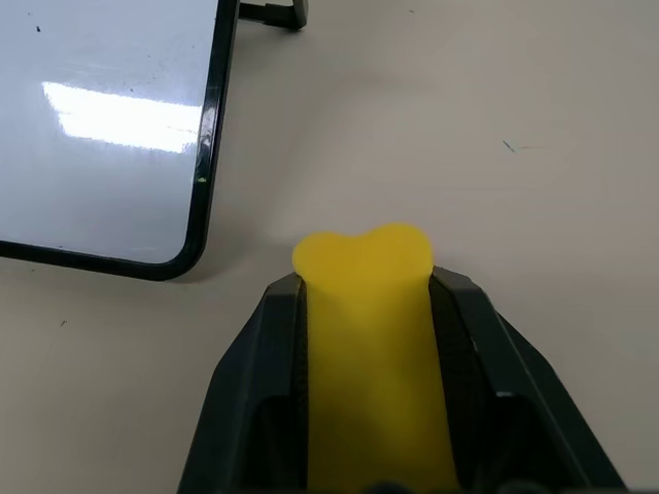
> Give the depth of pixel (x=385, y=448) relative to the camera.
0.079 m.
> Relative to pixel (x=475, y=324), how far back does pixel (x=252, y=260) sit?
0.043 m.
> Where along the depth axis is pixel (x=404, y=417), counting from the camera?
0.081 m.
> I'd like the distance from the camera to pixel (x=276, y=297).
0.079 m.
> How far from the camera would you say pixel (x=426, y=251) is?
0.094 m.
> In this photo, does pixel (x=153, y=160) lie less than 0.078 m from the point the shot was taken from?
No.
> what's the real distance pixel (x=475, y=324) to pixel (x=276, y=297)
0.037 m.
